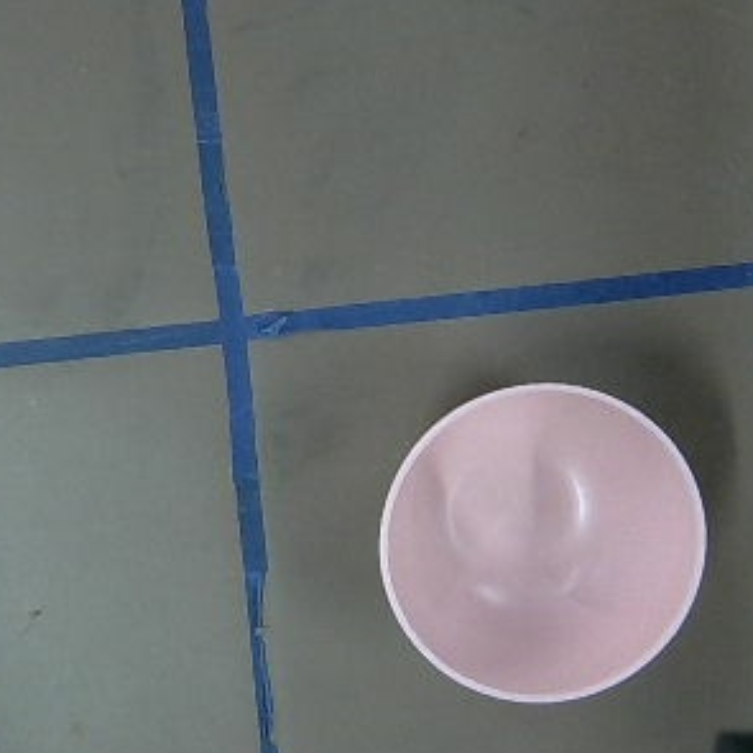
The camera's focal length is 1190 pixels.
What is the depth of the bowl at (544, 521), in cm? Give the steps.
Actual size ~ 12.1 cm
Edges: (381, 542), (705, 542)
Size in pixels = 705 - 381 = 324 px
Depth = focal length * actual size / size in pixels = 1190 * 12.1 / 324 = 44.4 cm
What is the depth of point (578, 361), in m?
0.484
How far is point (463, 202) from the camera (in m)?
0.476
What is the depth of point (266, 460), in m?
0.488
